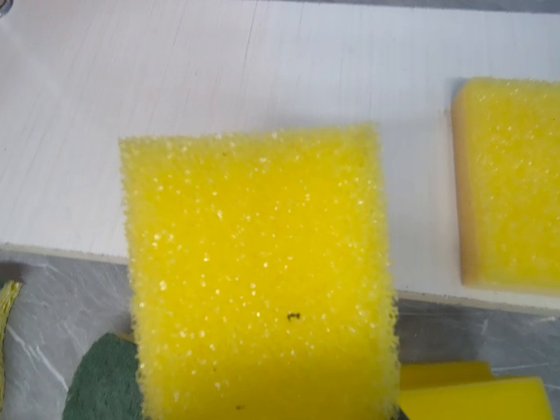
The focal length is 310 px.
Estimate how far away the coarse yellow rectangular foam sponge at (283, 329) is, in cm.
7.9
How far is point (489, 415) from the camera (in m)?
0.16
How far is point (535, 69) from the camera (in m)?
0.21
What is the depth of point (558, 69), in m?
0.21
